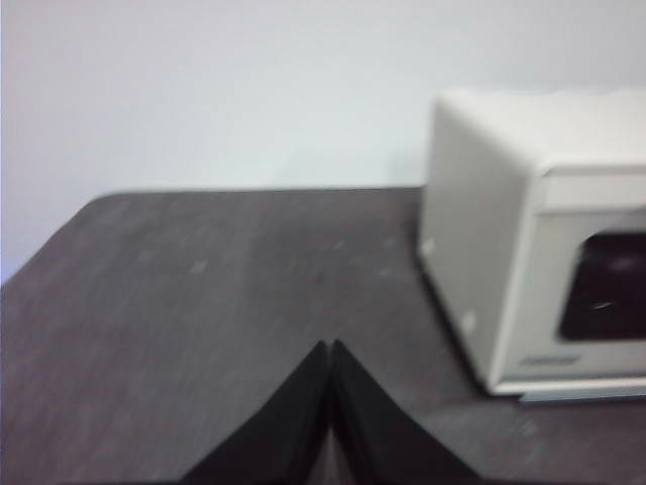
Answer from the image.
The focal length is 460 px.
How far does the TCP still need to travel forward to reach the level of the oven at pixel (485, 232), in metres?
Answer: 0.197 metres
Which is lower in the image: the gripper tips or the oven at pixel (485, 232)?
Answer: the gripper tips
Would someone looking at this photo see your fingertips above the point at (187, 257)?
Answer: no
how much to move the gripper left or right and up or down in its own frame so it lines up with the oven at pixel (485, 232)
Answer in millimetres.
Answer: right 106 millimetres / down 35 millimetres
